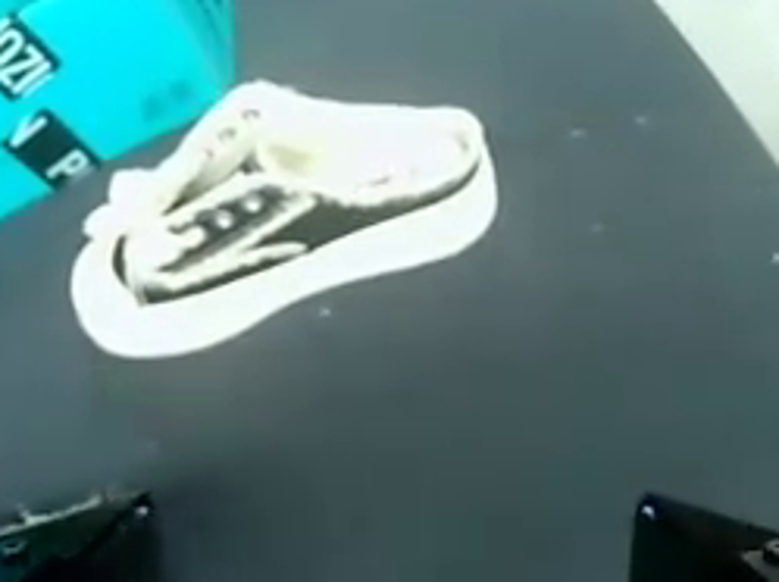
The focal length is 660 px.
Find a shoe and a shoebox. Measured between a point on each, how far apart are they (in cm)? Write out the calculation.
Shoe: pixel (292, 195), depth: about 30.8 cm
Shoebox: pixel (76, 42), depth: about 42.7 cm
Difference across the image: about 23.0 cm
Depth difference = 42.7 - 30.8 = 11.9 cm
Total distance = sqrt(difference across the image^2 + depth difference^2) = sqrt(23.0^2 + 11.9^2) = 25.9 cm
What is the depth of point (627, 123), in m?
0.39
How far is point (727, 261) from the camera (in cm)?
31.5
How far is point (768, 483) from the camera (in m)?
0.25
